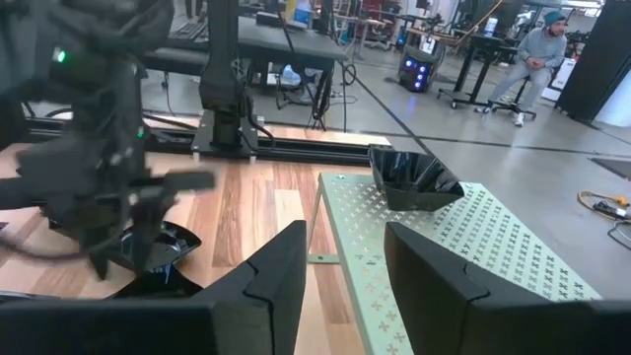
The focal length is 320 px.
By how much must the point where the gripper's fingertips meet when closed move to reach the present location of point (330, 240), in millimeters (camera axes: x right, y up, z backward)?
(12, -70, -367)

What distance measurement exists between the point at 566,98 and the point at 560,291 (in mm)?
5860

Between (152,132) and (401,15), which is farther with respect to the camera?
(401,15)

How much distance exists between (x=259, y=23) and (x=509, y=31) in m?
4.088

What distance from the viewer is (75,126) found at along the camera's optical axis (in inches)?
10.32

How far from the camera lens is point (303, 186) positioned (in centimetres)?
59.2

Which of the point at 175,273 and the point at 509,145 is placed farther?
the point at 509,145

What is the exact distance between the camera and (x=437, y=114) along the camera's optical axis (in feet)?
13.651

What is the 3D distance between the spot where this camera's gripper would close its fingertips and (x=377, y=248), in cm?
17.4

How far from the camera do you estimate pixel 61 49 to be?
8.64 inches

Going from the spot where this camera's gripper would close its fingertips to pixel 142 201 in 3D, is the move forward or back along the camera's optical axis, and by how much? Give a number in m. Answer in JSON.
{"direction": "forward", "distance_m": 0.169}

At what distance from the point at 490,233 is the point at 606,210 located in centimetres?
326.6

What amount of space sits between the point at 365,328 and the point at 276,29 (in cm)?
131.4

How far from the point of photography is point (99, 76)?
252 mm

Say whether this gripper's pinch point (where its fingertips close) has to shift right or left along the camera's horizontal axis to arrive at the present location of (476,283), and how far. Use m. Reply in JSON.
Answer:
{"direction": "right", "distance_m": 0.022}

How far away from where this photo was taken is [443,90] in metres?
4.808

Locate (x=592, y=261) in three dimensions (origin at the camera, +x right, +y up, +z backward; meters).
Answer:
(1.772, -0.519, -2.021)

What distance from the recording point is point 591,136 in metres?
4.445

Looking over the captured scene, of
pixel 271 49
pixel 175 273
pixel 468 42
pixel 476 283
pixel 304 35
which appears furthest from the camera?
pixel 468 42

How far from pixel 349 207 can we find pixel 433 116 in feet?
13.464

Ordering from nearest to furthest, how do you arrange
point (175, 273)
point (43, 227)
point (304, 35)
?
point (175, 273) → point (43, 227) → point (304, 35)

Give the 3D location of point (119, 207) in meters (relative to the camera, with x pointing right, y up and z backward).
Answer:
(-0.167, -0.023, -0.269)

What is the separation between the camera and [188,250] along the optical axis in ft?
1.266

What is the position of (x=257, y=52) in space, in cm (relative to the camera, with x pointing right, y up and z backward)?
(-19.5, 43.2, -107.3)

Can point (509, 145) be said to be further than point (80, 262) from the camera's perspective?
Yes

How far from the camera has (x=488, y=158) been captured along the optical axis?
3204mm

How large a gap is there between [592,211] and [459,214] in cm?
311.4
